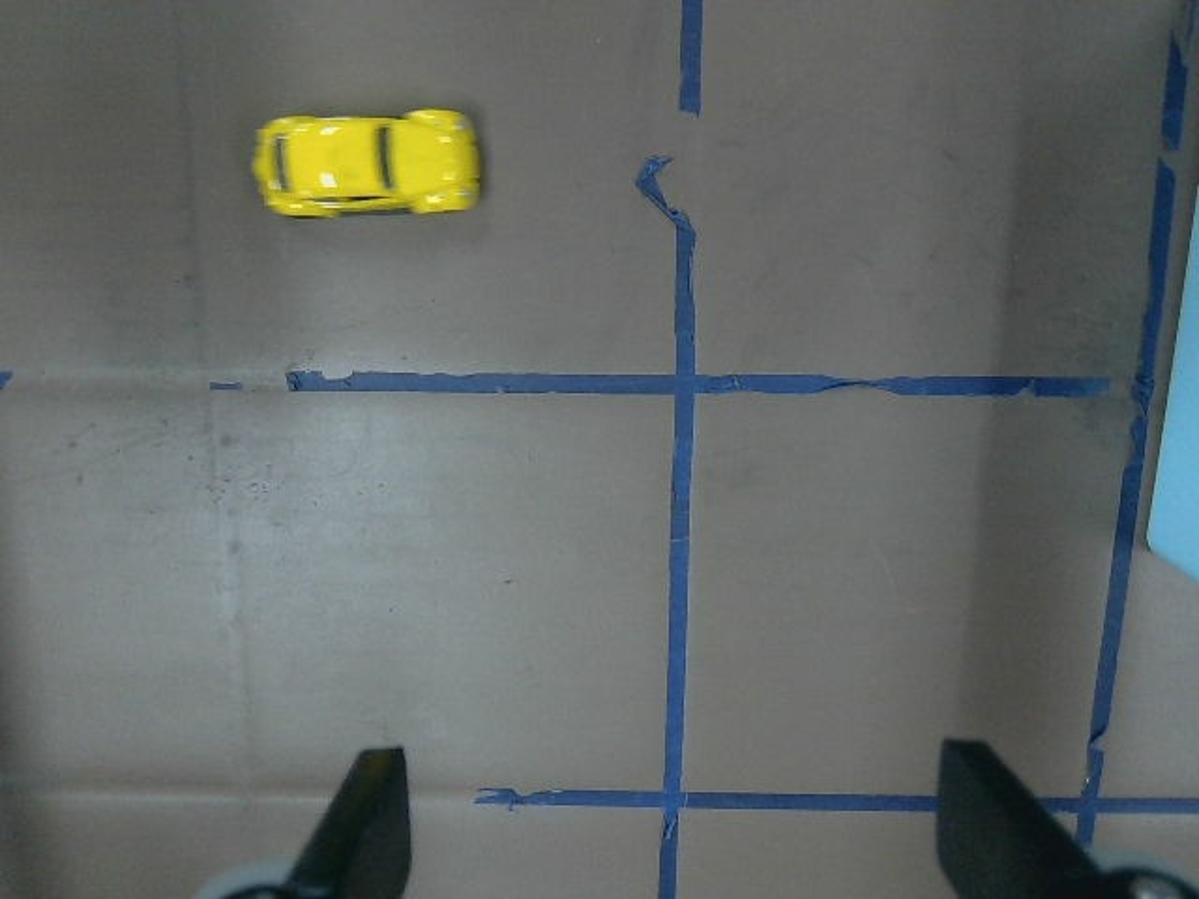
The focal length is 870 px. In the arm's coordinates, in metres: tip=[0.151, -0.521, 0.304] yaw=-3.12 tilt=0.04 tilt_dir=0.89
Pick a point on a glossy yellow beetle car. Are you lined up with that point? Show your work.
Glossy yellow beetle car: pixel (319, 167)
Going straight down, the gripper lands at: (643, 485)
Gap right in the image ≈ -0.156 m
Gap up in the image ≈ 0.163 m
Image right, in the arm's axes = (cos(yaw), sin(yaw)) = (cos(-3.12), sin(-3.12)) = (-1.000, -0.022)
Image up, in the arm's axes = (-sin(yaw), cos(yaw)) = (0.022, -1.000)
Move = gap right × image right + gap up × image up = -0.156 × (-1.000, -0.022) + 0.163 × (0.022, -1.000) = (0.160, -0.160) m
New position = tip + move = (0.151, -0.521) + (0.160, -0.160) = (0.311, -0.681) m
Length of the move = √(0.160² + (-0.160)²) = 0.226 m
Lined up (within 0.02 m)? 0.226 ≥ 0.02, so no
